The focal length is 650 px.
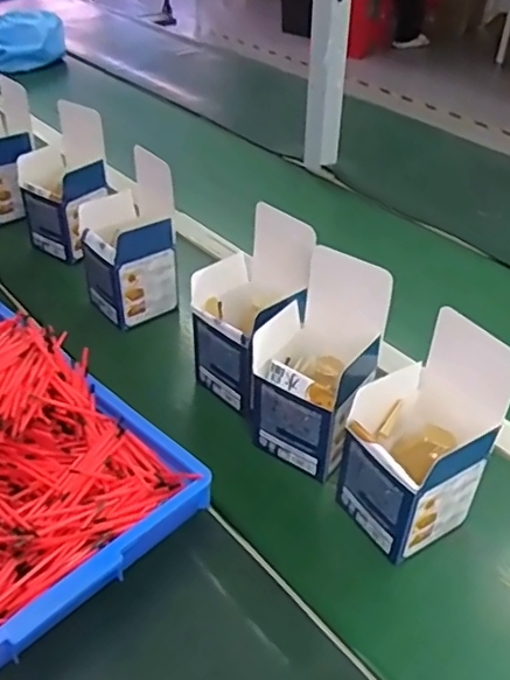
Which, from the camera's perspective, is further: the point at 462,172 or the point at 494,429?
the point at 462,172

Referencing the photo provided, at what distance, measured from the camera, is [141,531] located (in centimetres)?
48.7

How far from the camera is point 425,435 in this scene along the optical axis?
0.516 metres

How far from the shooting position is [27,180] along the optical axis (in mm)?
880

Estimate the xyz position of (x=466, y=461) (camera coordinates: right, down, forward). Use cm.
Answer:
(15.9, 9.1, 48.3)

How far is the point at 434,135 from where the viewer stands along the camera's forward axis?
3.573ft

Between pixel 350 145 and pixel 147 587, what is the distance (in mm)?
839

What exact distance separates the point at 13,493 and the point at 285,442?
0.235 meters

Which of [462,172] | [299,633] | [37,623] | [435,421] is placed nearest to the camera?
[37,623]

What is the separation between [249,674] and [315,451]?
0.188 meters

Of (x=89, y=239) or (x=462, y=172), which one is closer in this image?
(x=89, y=239)

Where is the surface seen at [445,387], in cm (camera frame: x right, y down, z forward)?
(15.2, 3.8, 51.6)

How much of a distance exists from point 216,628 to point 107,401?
0.718ft

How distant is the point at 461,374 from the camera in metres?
0.501

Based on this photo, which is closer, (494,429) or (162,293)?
(494,429)

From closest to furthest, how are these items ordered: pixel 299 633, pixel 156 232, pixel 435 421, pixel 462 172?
pixel 299 633
pixel 435 421
pixel 156 232
pixel 462 172

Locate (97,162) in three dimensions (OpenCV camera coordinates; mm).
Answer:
(-207, -234, 859)

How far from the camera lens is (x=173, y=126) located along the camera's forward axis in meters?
1.303

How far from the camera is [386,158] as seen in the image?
1109 mm

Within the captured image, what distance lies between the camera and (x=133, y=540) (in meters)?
0.483

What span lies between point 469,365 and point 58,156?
652 millimetres

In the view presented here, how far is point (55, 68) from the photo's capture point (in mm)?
1685

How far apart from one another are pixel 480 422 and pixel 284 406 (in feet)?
0.551
